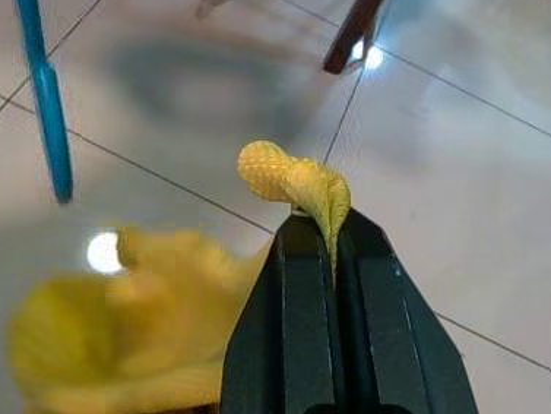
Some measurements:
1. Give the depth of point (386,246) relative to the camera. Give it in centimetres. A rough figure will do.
9 cm.
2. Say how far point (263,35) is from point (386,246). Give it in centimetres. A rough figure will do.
113 cm.
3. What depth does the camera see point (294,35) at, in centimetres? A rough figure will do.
119 cm.
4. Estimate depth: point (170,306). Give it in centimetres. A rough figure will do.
14 cm.
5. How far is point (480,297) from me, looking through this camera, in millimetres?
1017 mm.
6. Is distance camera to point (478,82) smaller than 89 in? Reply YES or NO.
YES.
